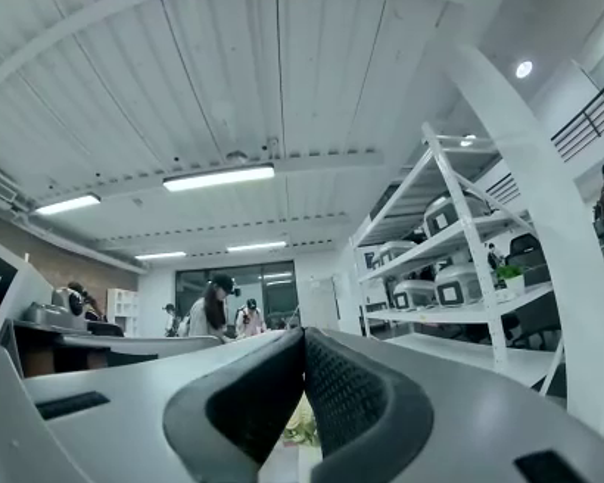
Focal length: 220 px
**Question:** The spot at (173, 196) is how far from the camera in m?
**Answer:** 2.99 m

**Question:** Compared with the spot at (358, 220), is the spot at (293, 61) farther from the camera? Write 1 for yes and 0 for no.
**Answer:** 0

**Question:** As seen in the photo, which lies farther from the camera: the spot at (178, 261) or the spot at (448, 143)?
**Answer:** The spot at (178, 261)

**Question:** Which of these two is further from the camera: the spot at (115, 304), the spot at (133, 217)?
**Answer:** The spot at (115, 304)

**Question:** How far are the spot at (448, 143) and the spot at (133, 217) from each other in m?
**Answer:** 4.44 m

